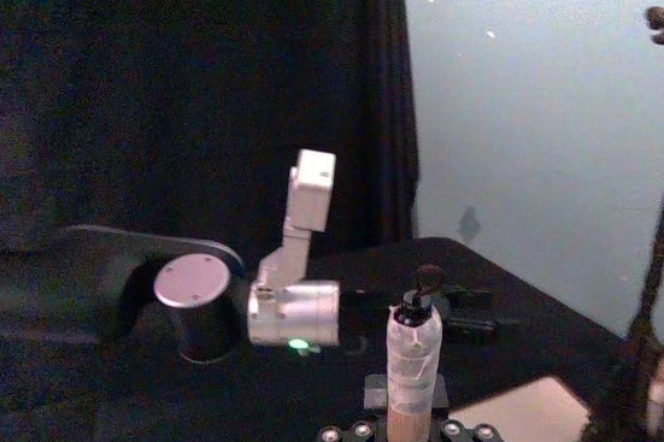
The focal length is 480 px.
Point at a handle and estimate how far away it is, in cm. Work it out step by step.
Pixel: (412, 364)
Edges: (387, 373), (436, 373)
Size in pixels = 436 − 387 = 49 px
Real size ≈ 1.3 cm
Depth = focal length × real size / size in pixels = 480 × 1.3 / 49 = 12.7 cm
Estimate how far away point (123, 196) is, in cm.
79.0
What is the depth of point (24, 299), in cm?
37.1
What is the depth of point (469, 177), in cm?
86.1
